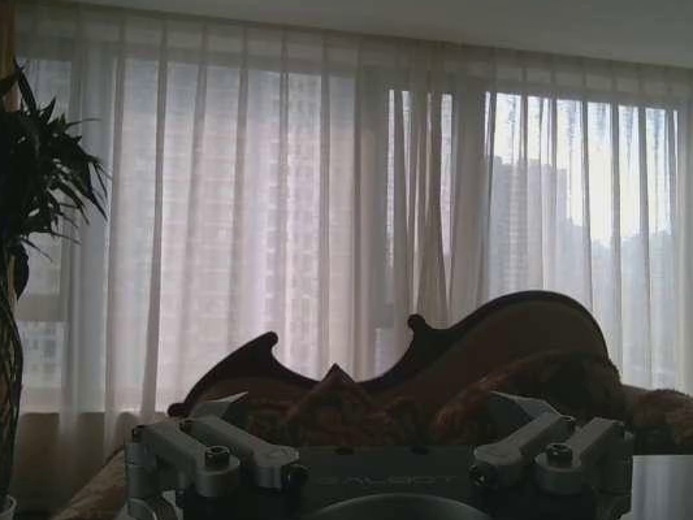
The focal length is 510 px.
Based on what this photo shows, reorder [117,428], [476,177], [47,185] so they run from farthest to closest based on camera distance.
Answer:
1. [476,177]
2. [117,428]
3. [47,185]

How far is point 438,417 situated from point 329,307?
3.069 feet

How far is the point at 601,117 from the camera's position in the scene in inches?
110.30

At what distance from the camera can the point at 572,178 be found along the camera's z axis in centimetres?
274.6

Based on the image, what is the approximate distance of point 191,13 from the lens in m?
2.329

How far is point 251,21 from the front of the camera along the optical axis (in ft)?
7.914

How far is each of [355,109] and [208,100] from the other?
71.2 centimetres

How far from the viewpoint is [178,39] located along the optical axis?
2459 millimetres

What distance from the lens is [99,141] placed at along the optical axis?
2369mm

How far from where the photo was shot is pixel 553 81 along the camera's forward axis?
2777mm

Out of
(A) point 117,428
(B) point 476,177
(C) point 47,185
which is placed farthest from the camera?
(B) point 476,177

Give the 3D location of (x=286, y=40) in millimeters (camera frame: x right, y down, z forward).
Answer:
(-295, -1075, 2543)

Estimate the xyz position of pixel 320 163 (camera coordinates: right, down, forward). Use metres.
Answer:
(-0.130, -0.474, 2.525)

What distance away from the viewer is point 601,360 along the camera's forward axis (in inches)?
69.14

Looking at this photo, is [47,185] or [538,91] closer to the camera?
[47,185]

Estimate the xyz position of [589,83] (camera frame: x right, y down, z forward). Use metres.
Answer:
(1.318, -0.956, 2.807)

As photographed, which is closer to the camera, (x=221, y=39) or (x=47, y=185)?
(x=47, y=185)

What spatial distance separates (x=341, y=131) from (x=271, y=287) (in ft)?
2.769

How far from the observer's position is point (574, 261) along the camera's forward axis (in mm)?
2704

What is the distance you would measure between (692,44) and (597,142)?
1.900 feet

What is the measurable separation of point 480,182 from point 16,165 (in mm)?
2032

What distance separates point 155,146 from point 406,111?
1236 millimetres
